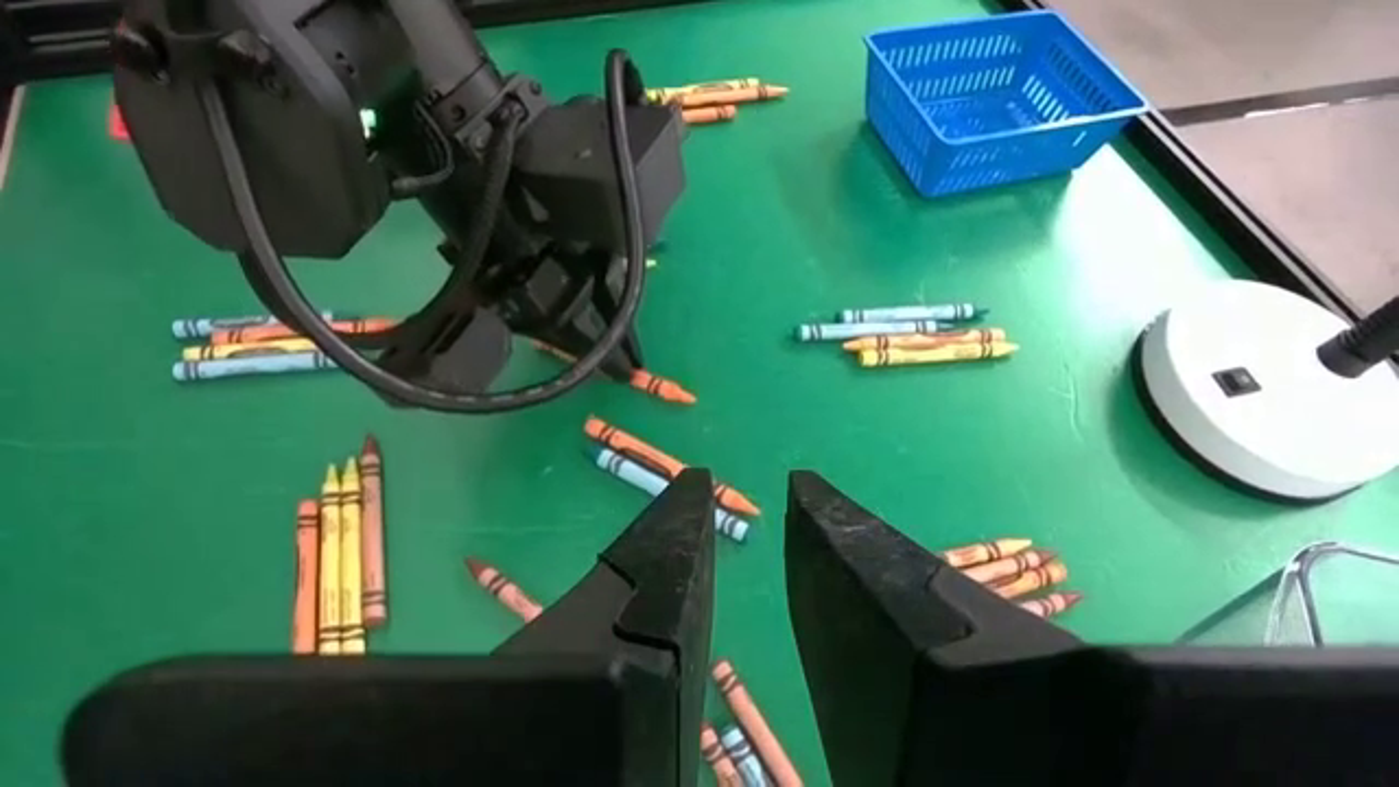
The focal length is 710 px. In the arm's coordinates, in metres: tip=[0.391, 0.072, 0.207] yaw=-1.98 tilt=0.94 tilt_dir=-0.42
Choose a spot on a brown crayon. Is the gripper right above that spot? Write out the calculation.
Brown crayon: pixel (750, 713)
Spot straight below the gripper: (709, 722)
Gap right in the image ≈ 0.016 m
Gap up in the image ≈ 0.003 m
Image right, in the arm's axes = (cos(yaw), sin(yaw)) = (cos(-1.98), sin(-1.98)) = (-0.398, -0.917)
Image up, in the arm's axes = (-sin(yaw), cos(yaw)) = (0.917, -0.398)
Move = gap right × image right + gap up × image up = 0.016 × (-0.398, -0.917) + 0.003 × (0.917, -0.398) = (-0.004, -0.016) m
Goal = tip + move = (0.391, 0.072) + (-0.004, -0.016) = (0.387, 0.056) m
Distance to move = √((-0.004)² + (-0.016)²) = 0.016 m
Lined up (within 0.02 m)? 0.016 < 0.02, so yes
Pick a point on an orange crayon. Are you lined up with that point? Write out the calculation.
Orange crayon: pixel (600, 429)
Spot straight below the gripper: (709, 722)
Gap right in the image ≈ -0.053 m
Gap up in the image ≈ 0.130 m
Image right, in the arm's axes = (cos(yaw), sin(yaw)) = (cos(-1.98), sin(-1.98)) = (-0.398, -0.917)
Image up, in the arm's axes = (-sin(yaw), cos(yaw)) = (0.917, -0.398)
Move = gap right × image right + gap up × image up = -0.053 × (-0.398, -0.917) + 0.130 × (0.917, -0.398) = (0.140, -0.003) m
Goal = tip + move = (0.391, 0.072) + (0.140, -0.003) = (0.531, 0.069) m
Distance to move = √(0.140² + (-0.003)²) = 0.140 m
Lined up (within 0.02 m)? 0.140 ≥ 0.02, so no
